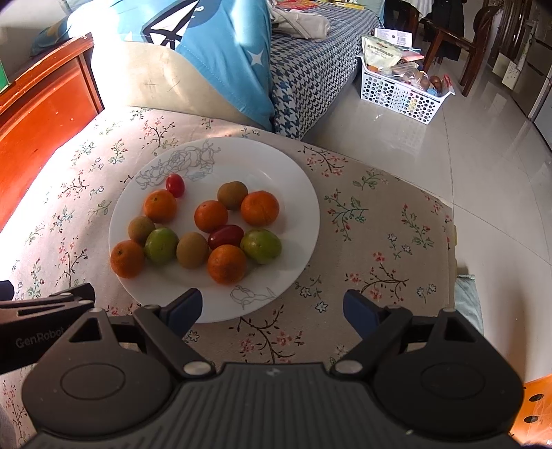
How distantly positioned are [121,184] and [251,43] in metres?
0.223

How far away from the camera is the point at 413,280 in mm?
215

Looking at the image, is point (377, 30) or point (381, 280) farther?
point (377, 30)

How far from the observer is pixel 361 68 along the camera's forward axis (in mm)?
973

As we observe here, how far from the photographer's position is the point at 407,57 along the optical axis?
0.877 metres

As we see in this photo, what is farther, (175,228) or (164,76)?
(164,76)

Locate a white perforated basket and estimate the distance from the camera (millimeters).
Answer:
(400, 93), 878 millimeters

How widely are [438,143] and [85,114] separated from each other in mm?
1189

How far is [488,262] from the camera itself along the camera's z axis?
1.897 ft

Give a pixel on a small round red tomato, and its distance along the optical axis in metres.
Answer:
(174,185), 0.241 metres

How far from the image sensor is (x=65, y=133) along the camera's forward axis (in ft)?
1.018

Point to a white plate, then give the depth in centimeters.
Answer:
[276,166], 26.4 centimeters

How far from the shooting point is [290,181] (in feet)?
0.834

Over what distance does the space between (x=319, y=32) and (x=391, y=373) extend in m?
0.655

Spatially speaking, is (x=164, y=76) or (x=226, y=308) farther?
(x=164, y=76)

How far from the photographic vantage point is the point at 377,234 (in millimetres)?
240

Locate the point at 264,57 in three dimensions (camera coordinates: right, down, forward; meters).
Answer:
(-0.010, -0.208, 0.256)

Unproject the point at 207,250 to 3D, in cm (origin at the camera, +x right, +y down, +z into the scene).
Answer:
(-5.4, 1.5, 20.7)

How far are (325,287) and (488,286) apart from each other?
676 millimetres

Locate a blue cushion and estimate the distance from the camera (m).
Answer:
(220, 52), 0.233 m

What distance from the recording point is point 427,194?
268 millimetres
